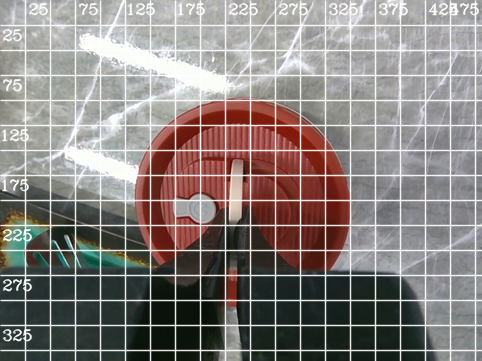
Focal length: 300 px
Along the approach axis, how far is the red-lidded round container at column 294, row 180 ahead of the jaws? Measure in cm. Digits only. 1.5
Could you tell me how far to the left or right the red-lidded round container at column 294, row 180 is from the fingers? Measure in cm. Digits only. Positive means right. 3.0
